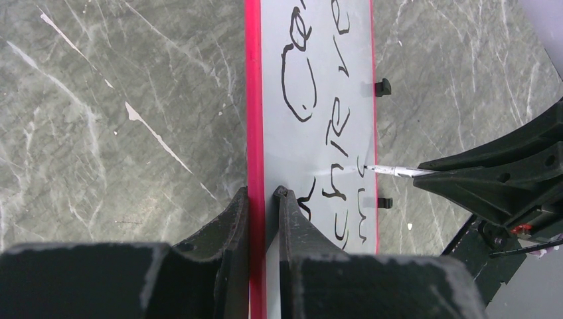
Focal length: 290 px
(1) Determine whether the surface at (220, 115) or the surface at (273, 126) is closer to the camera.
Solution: surface at (273, 126)
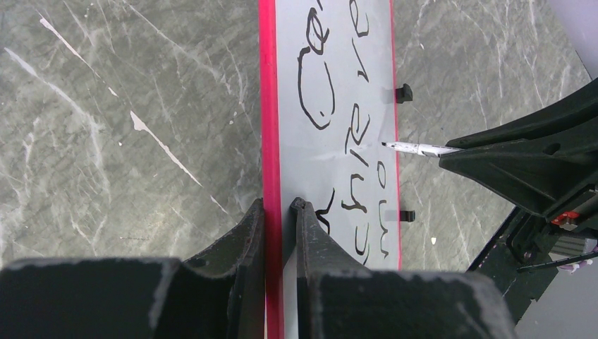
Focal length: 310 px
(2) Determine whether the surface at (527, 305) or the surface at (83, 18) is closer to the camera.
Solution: surface at (83, 18)
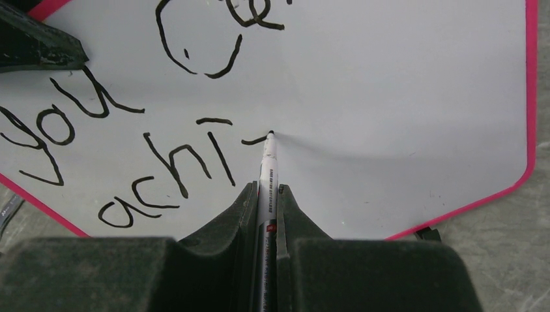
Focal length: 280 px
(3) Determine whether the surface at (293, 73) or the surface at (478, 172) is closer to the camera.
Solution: surface at (293, 73)
